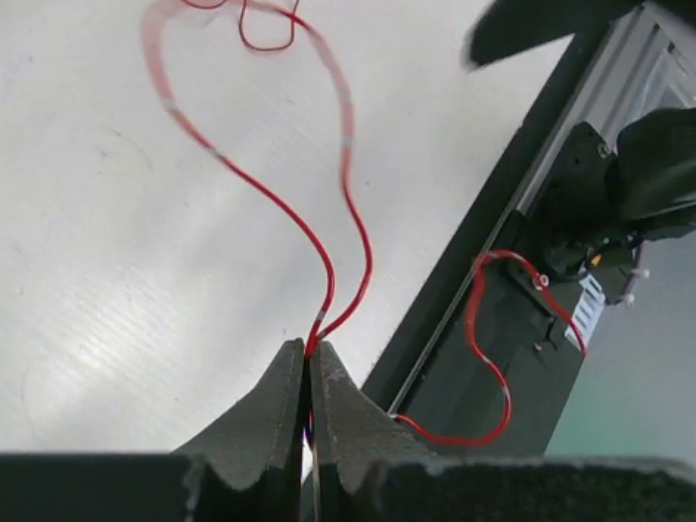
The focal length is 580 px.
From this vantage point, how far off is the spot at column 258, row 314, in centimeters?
38.3 cm
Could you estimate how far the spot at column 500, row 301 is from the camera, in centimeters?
48.6 cm
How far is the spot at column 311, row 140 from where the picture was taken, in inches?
17.0 in
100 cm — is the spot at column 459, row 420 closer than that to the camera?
yes
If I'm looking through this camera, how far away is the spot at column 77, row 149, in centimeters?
34.7 cm
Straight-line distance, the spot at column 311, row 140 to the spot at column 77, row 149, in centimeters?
16.3 cm
